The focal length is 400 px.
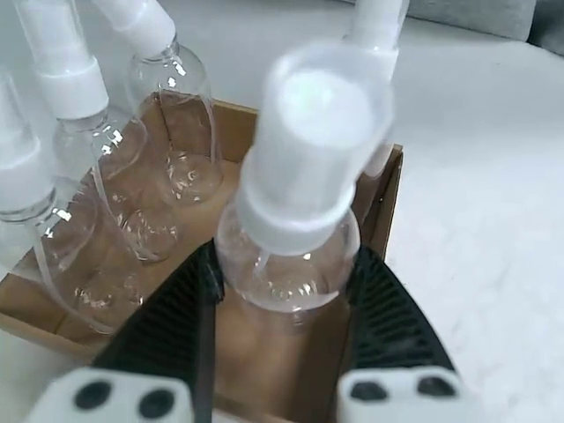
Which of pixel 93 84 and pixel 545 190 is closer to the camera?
pixel 93 84

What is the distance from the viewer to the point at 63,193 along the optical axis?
143 millimetres

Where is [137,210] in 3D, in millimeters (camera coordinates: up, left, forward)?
(1, 98, 253)

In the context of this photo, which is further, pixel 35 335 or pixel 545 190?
pixel 545 190

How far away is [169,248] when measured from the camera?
0.244 metres

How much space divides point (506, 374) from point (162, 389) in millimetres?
203

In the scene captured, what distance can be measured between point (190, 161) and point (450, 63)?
252 millimetres

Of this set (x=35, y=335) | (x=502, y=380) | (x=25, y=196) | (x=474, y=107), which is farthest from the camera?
(x=474, y=107)

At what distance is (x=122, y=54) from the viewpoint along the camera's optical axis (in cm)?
34.9

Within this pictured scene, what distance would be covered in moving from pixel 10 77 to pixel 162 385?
0.321 meters

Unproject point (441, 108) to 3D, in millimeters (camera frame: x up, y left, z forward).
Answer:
(84, -123, 327)

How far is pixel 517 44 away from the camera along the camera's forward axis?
376 millimetres

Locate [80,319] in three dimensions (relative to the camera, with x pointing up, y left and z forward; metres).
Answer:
(-0.057, 0.112, 0.212)

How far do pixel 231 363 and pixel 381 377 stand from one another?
14.6 cm

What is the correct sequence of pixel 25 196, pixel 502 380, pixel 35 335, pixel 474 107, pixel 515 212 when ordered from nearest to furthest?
pixel 25 196
pixel 35 335
pixel 502 380
pixel 515 212
pixel 474 107

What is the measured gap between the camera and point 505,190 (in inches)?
11.15

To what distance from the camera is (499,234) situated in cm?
26.2

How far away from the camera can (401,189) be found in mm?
279

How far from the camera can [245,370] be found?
0.207 m

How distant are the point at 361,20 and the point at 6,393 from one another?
9.51 inches

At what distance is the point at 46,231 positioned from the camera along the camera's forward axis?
0.145m

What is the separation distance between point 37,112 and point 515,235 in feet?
1.177
